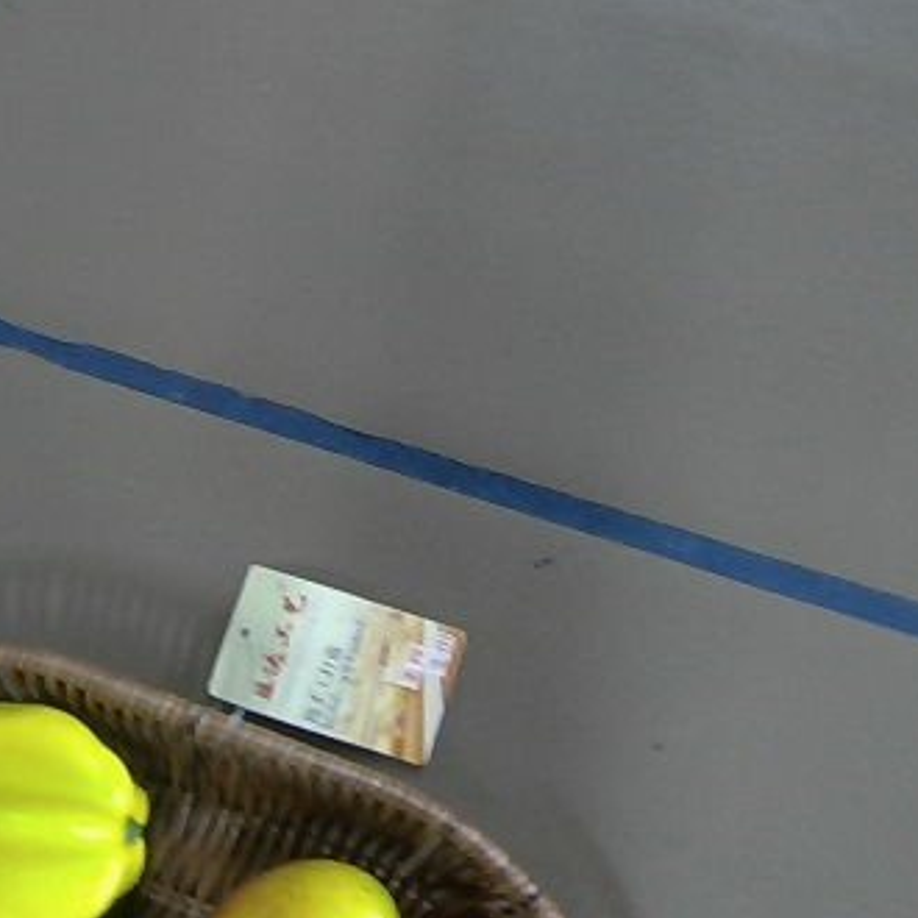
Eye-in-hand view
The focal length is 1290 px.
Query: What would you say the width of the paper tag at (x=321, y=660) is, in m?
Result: 0.041 metres.
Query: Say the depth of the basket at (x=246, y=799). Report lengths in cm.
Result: 38.2 centimetres.
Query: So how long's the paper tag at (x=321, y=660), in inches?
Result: 2.8 inches.
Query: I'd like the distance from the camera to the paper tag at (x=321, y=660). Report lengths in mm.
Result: 394 millimetres.
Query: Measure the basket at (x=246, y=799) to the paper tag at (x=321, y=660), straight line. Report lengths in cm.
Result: 4.5 centimetres.
